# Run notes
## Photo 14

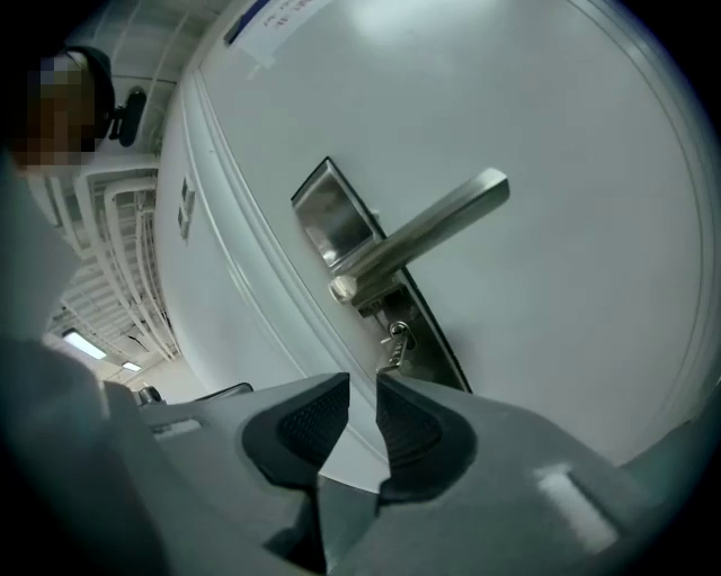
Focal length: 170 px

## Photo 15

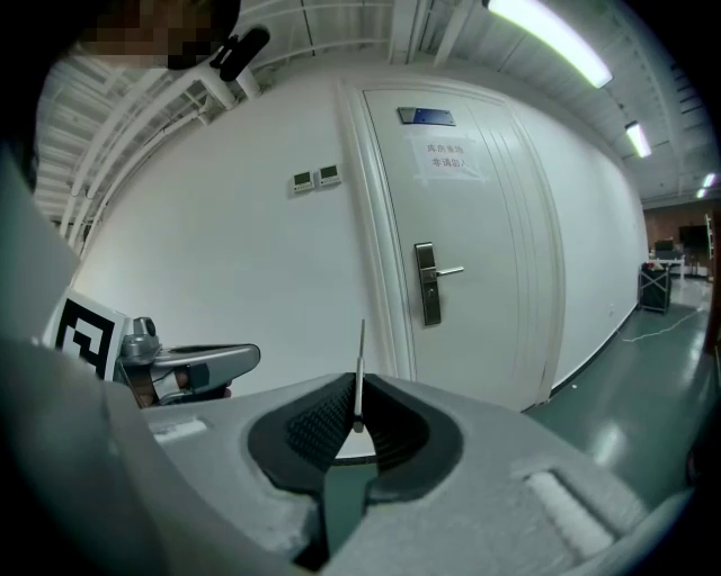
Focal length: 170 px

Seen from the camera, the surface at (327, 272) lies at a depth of 637 mm.
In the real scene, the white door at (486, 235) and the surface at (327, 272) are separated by 691 mm, point to point.
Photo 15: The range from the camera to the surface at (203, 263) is 627 mm.
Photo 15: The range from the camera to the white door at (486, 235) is 625 mm.
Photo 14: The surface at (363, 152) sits 135 mm from the camera.
